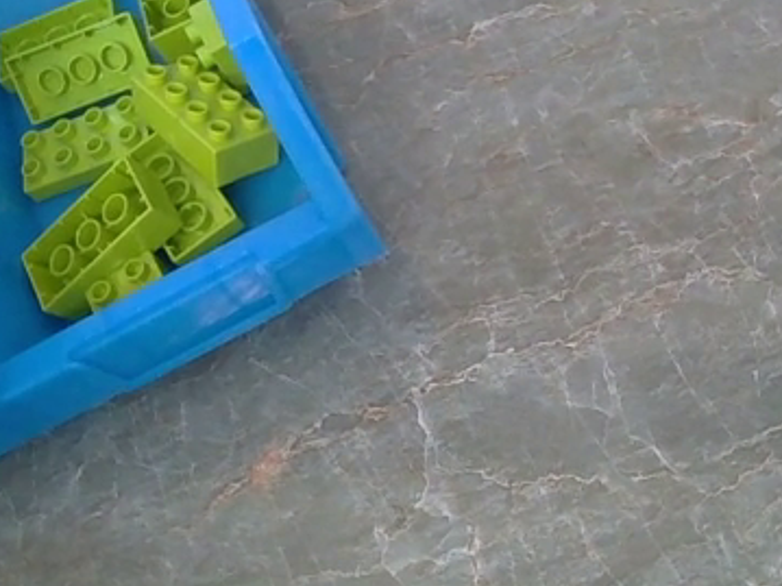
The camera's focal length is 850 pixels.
Q1. Pushing the green lego near (x=203, y=116) rightward: does that bring it nearer the image centre?
A1. yes

Q2. If the green brick near (x=86, y=11) were shoved to the left across the picture, would it head toward the middle or the edge?
A2. the edge

Q3. Plotting raw top-origin pixel (x, y) centers on a standard y-up chart, which point sits nearer the chart's bottom, the green lego near (x=203, y=116) or the green brick near (x=86, y=11)?
A3. the green brick

